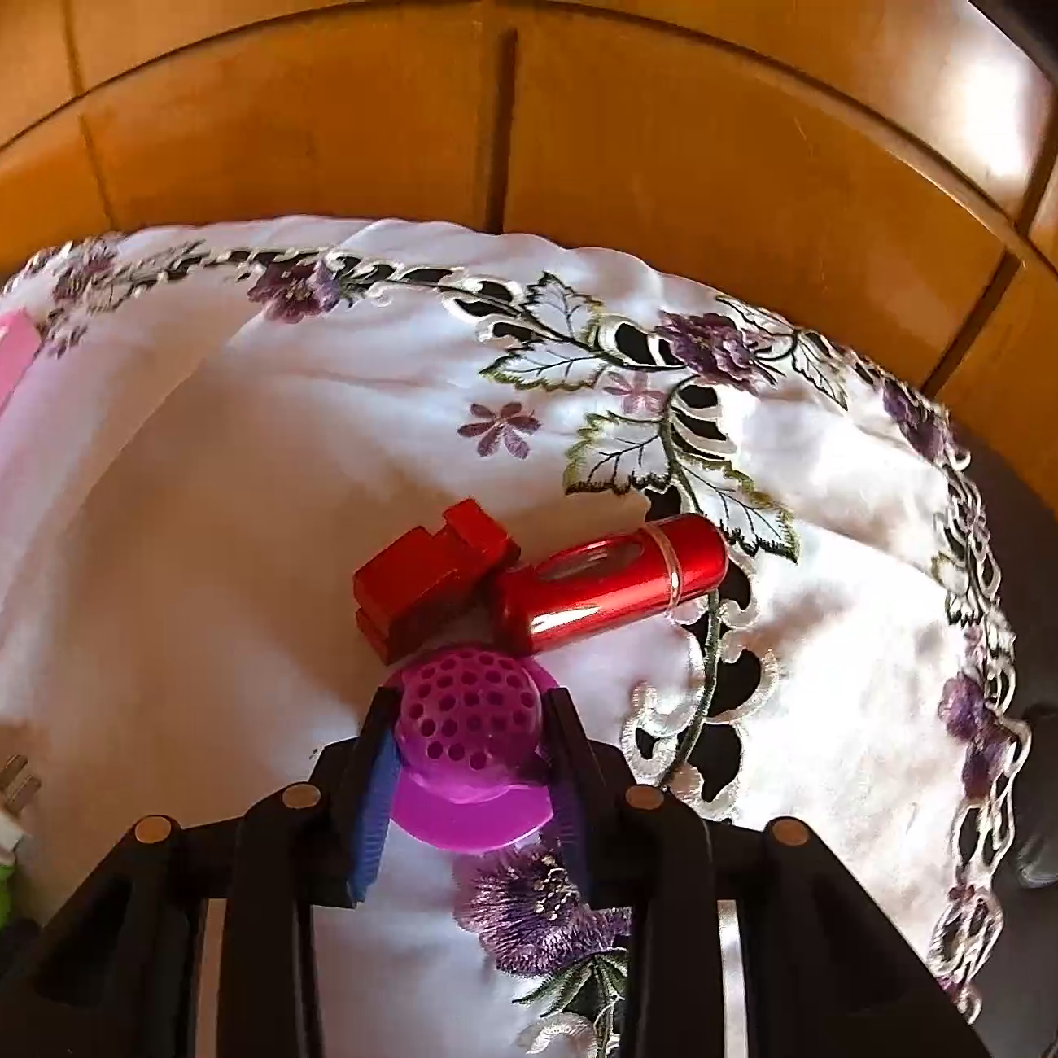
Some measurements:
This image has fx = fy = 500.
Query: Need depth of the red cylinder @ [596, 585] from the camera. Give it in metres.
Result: roughly 0.126 metres
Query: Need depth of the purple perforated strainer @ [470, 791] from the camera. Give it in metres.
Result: roughly 0.100 metres
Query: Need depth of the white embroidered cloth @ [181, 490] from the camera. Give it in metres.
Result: roughly 0.157 metres
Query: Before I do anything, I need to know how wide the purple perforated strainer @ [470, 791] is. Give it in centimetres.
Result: roughly 2.8 centimetres
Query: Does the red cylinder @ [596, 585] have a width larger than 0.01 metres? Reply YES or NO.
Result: YES
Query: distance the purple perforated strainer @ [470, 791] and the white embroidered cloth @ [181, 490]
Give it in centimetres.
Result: roughly 14.1 centimetres
